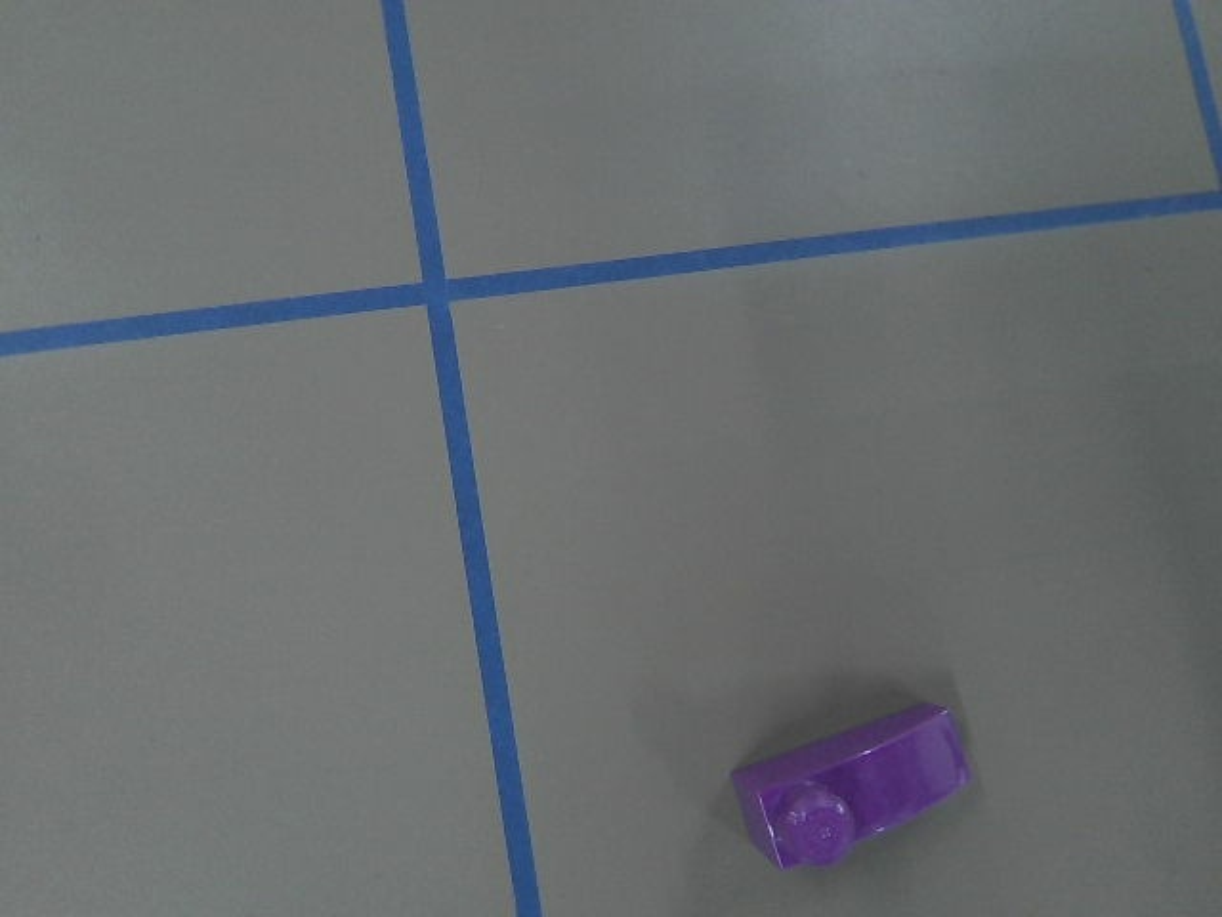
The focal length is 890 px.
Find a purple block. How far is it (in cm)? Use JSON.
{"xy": [837, 791], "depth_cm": 34.2}
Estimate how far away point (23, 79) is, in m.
0.375
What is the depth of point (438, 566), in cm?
37.1
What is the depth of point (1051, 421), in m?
0.415
